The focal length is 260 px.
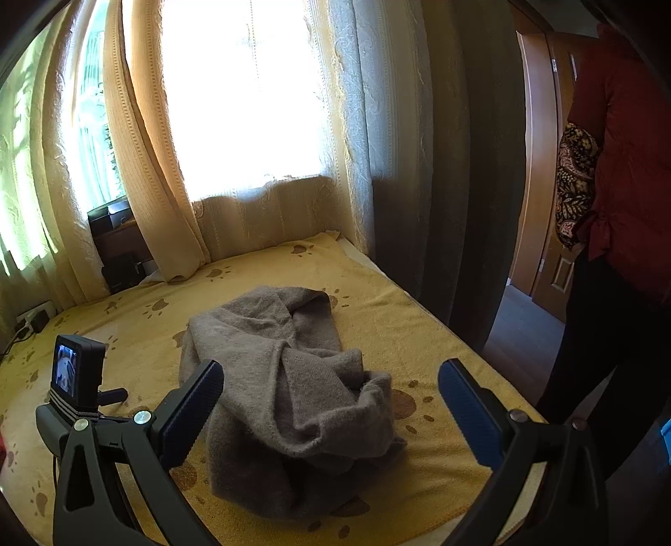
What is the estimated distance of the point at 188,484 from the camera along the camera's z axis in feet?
0.559

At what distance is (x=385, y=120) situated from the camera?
52.6cm

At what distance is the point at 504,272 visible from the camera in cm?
77.4

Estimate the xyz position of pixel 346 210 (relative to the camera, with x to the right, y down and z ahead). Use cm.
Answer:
(3.7, -17.5, 58.5)

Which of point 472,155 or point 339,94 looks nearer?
point 339,94

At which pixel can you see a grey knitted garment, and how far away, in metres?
[293, 391], 0.183 metres

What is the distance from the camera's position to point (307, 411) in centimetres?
16.7

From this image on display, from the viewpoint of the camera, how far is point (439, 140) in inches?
21.17

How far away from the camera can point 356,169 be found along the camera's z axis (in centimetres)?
47.0

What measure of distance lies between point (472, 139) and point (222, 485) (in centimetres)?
83.0

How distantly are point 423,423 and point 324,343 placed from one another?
0.545 ft

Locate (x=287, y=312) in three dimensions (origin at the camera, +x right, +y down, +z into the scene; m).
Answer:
(-0.058, 0.037, 0.348)

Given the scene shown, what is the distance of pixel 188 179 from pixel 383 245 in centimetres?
52.5

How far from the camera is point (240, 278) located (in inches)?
20.71

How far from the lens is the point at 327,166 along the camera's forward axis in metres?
0.579

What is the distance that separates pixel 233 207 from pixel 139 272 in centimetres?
30.6

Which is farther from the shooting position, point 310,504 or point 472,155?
point 472,155

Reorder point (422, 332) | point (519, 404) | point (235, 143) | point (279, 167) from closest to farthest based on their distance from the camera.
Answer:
point (519, 404)
point (422, 332)
point (235, 143)
point (279, 167)

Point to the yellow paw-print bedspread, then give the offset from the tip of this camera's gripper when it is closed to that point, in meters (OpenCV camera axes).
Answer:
[420, 318], offset (0.134, 0.013, 0.239)
